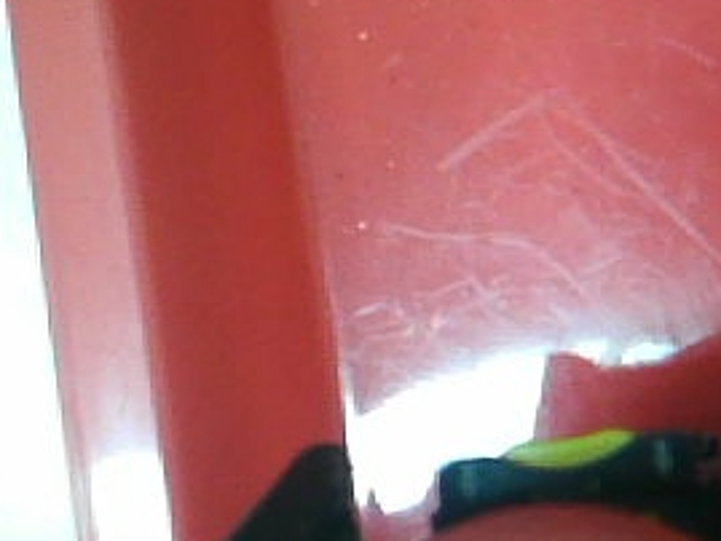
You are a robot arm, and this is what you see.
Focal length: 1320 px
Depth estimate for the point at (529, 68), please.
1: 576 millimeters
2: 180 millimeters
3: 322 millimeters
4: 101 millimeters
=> 2
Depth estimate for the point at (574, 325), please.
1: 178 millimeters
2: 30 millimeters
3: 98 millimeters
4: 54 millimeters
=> 1
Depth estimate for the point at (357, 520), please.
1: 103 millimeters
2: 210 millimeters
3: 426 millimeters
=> 1
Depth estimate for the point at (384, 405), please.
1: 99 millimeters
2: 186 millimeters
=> 2
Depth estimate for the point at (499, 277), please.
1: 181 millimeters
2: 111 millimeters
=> 1
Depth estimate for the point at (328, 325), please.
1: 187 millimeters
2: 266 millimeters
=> 1
